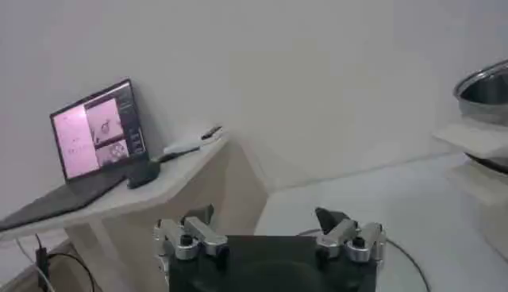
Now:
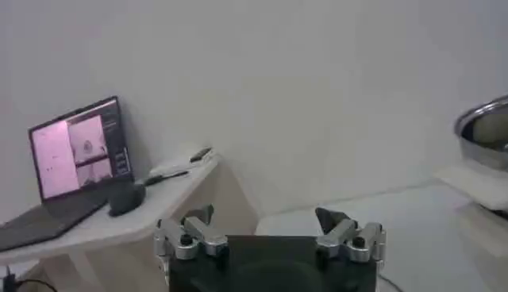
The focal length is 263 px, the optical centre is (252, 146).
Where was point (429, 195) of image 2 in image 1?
[437, 166]
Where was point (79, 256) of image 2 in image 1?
[102, 233]
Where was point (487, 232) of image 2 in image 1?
[482, 186]
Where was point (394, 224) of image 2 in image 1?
[399, 193]
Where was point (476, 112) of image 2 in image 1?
[479, 75]
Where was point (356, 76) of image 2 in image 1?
[363, 48]
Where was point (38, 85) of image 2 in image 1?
[56, 71]
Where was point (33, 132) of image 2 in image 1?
[54, 117]
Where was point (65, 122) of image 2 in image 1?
[83, 106]
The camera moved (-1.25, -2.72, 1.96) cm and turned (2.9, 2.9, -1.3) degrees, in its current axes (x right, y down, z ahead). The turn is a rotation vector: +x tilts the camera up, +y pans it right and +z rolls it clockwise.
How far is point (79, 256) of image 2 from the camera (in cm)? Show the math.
Match in image 1: (102, 233)
Lens distortion: small
With the camera's turn undone = (102, 233) rotated by (-2.9, -2.9, 1.3) degrees = (79, 247)
Parallax in y = 247 - 256 = -9 px, too small to triangulate
Estimated depth ≈ 98.3 cm
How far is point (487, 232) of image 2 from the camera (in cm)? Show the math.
Match in image 1: (482, 186)
Lens distortion: small
With the camera's turn undone = (482, 186) rotated by (-2.9, -2.9, 1.3) degrees = (460, 203)
Parallax in y = 203 - 232 = -29 px
Pixels from centre = 203 - 146 = 57 px
Depth = (focal length × move down - pixels from centre × move ahead) / parallax = (263 × (-2.72) - 57 × 1.96) / (-29) = (-715.36 - 111.72) / (-29) = -827.08 / (-29) = 28.5 cm
